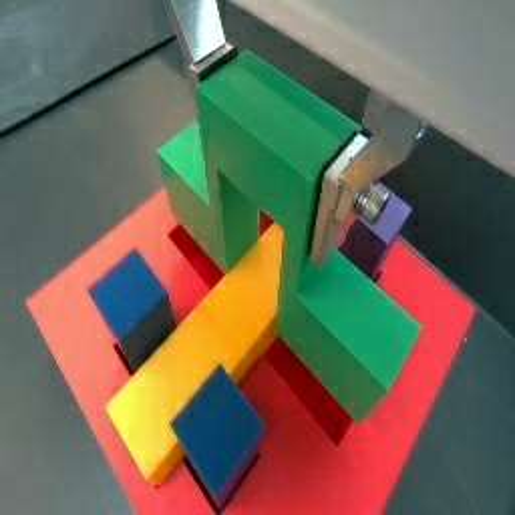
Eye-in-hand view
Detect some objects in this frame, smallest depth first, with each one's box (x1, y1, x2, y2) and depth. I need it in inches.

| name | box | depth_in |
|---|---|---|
| blue block | [171, 366, 266, 509] | 5.3 |
| blue block | [89, 249, 175, 370] | 6.3 |
| red board | [28, 191, 475, 515] | 7.0 |
| yellow block | [107, 225, 284, 485] | 7.2 |
| purple block | [340, 183, 412, 280] | 7.7 |

